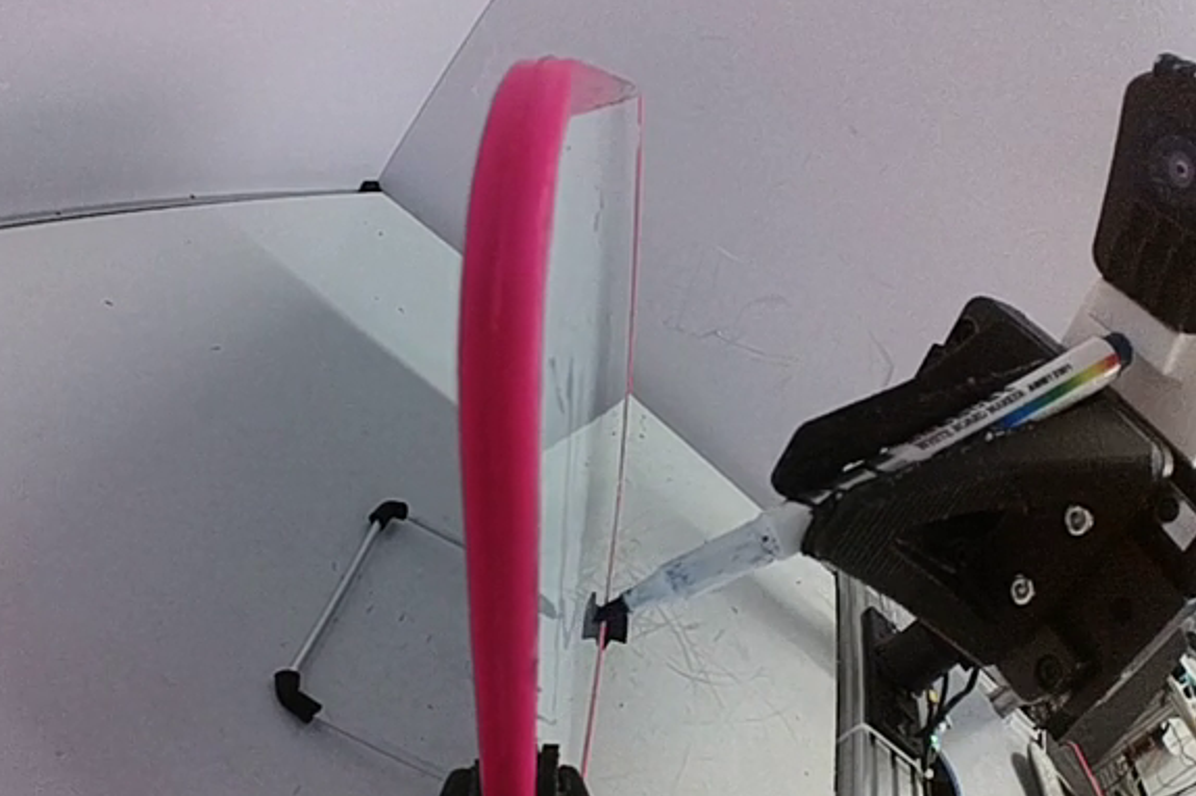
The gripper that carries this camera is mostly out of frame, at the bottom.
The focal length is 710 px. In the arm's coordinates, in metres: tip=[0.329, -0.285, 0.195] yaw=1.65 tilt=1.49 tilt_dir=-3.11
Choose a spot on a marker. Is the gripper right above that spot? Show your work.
Marker: pixel (1090, 365)
Spot straight below the gripper: below the image
Offset right in the image ≈ 0.080 m
Offset up in the image ≈ 0.054 m
Image right, in the arm's axes = (cos(yaw), sin(yaw)) = (cos(1.65), sin(1.65)) = (-0.079, 0.997)
Image up, in the arm's axes = (-sin(yaw), cos(yaw)) = (-0.997, -0.079)
Move = offset right · image right + offset up · image up = 0.080 · (-0.079, 0.997) + 0.054 · (-0.997, -0.079) = (-0.060, 0.075) m
New position = tip + move = (0.329, -0.285) + (-0.060, 0.075) = (0.269, -0.210) m
Length of the move = √((-0.060)² + 0.075²) = 0.096 m
Lined up (within 0.02 m)? 0.096 ≥ 0.02, so no
